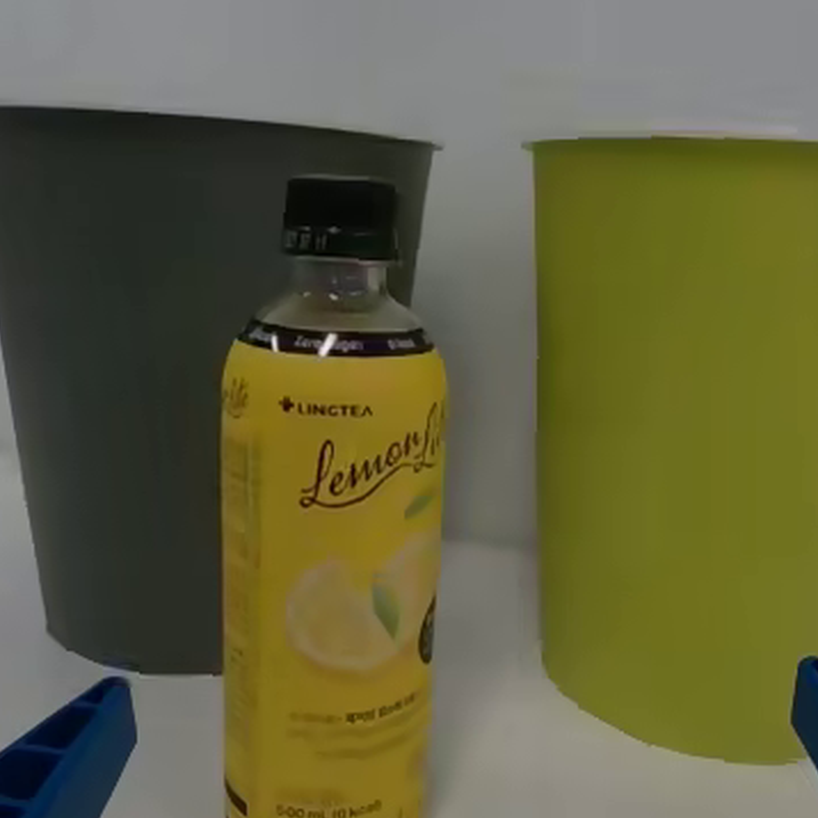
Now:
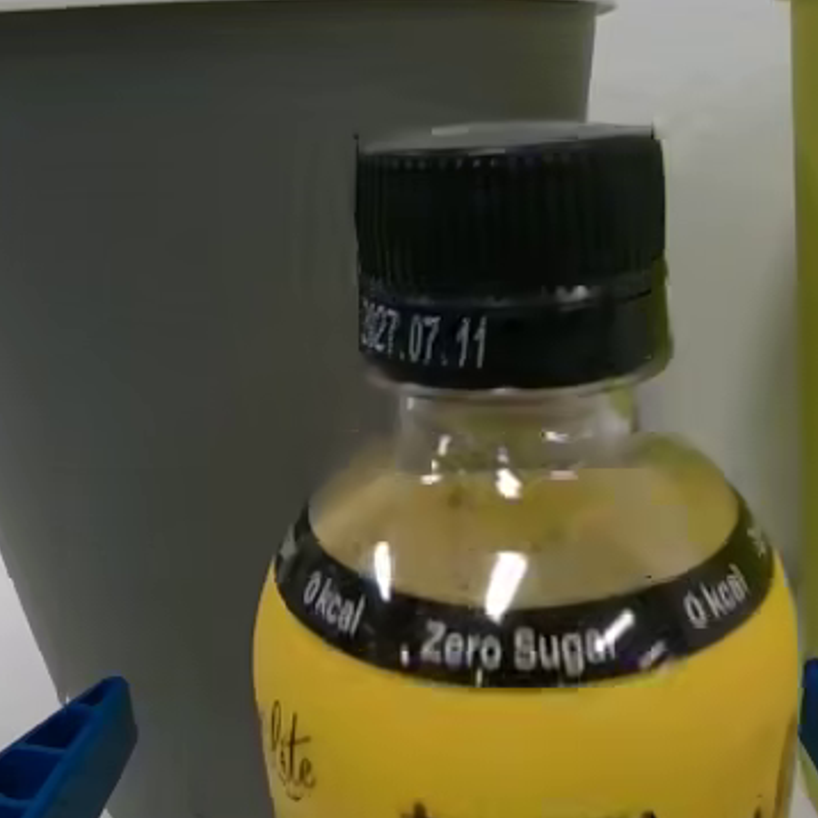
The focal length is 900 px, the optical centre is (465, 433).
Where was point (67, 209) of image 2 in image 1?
[122, 213]
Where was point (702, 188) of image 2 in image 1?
[511, 271]
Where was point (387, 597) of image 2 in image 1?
[282, 329]
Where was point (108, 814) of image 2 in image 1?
[56, 643]
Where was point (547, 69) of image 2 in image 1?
[394, 175]
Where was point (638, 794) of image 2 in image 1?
[364, 398]
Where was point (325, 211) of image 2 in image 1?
[262, 232]
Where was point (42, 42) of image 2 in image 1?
[127, 126]
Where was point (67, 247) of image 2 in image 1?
[117, 234]
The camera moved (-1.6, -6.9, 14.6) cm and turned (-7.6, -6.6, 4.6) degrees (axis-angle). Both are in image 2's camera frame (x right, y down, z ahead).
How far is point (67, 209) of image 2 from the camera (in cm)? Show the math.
Match in image 1: (122, 213)
Lens distortion: small
With the camera's turn undone = (122, 213) rotated by (7.6, 6.6, -4.6) degrees = (204, 117)
Shift in x = 204 - 67 = 137 px
Pixels from centre = 204 - 465 = -261 px
Depth = (focal length · move right - pixels from centre · move ahead) / shift = (900 · (-1.6) - (-261) · 14.6) / 137 = (-1440 - (-3810.6)) / 137 = 2370.6 / 137 = 17.3 cm
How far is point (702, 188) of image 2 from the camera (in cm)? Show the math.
Match in image 1: (511, 271)
Lens distortion: small
With the camera's turn undone = (511, 271) rotated by (7.6, 6.6, -4.6) degrees = (601, 134)
Shift in x = 601 - 702 = -101 px
Pixels from centre = 601 - 465 = 136 px
Depth = (focal length · move right - pixels from centre · move ahead) / shift = (900 · (-1.6) - 136 · 14.6) / (-101) = (-1440 - 1985.6) / (-101) = -3425.6 / (-101) = 33.9 cm
